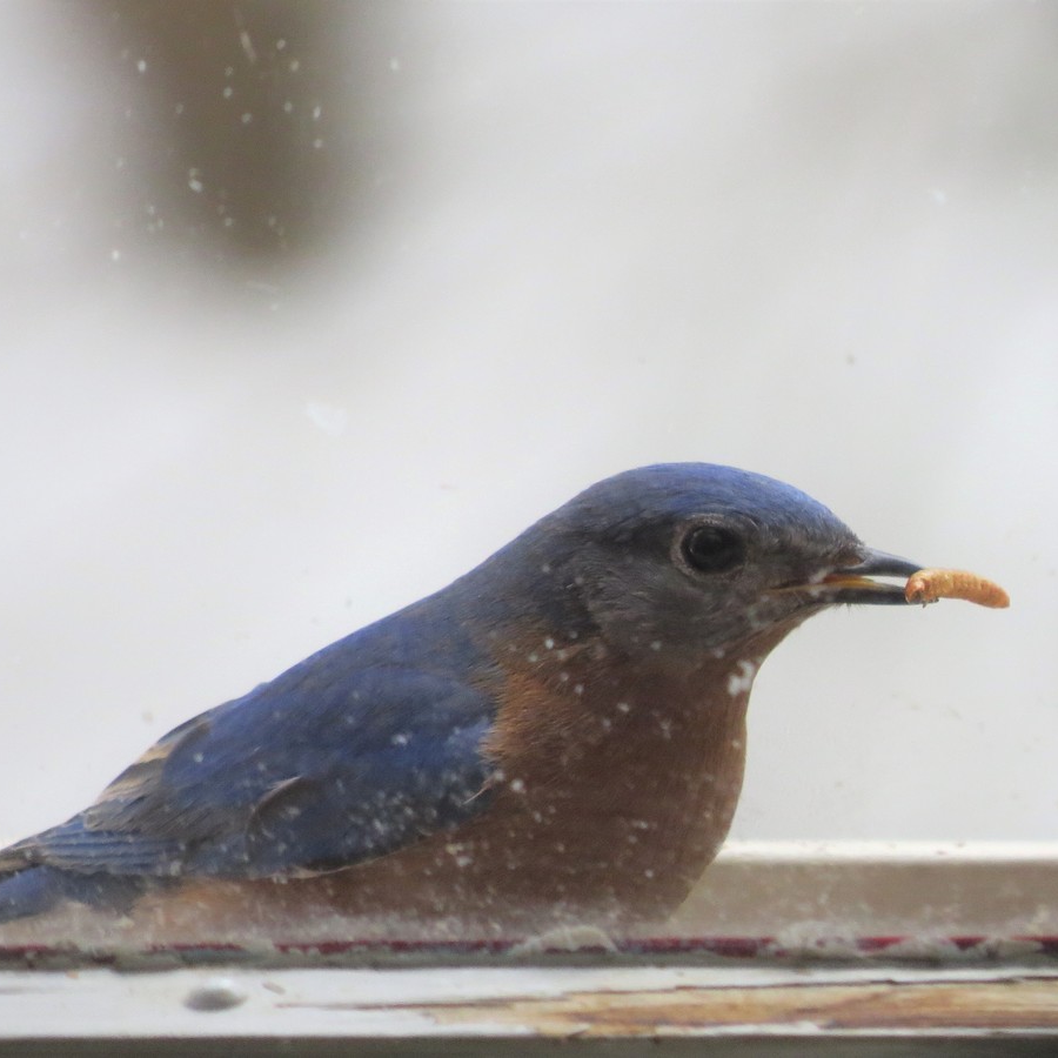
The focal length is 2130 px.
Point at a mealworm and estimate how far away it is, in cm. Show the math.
Pixel: (955, 588)
Edges: (906, 583), (1010, 597)
Apparent span = √((1010 - 906)² + (597 - 583)²) = 105 px
Physical span ≈ 1.4 cm
Depth = focal length · physical span / apparent span = 2130 · 1.4 / 105 = 28.4 cm
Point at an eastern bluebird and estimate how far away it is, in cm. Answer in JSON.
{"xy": [468, 734], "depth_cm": 29.2}
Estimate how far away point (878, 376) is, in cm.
33.0
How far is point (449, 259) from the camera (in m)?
0.32
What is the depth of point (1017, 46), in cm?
33.3
